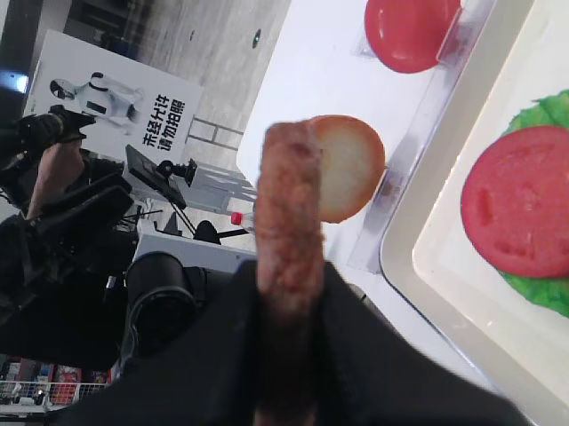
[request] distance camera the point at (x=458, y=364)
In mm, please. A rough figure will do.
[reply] Close to 277 mm.
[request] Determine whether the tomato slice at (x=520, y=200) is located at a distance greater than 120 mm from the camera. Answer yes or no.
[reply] Yes
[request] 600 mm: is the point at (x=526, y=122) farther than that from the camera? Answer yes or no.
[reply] No
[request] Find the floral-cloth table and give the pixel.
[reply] I don't see a floral-cloth table.
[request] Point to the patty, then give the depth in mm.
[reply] (x=289, y=223), 94 mm
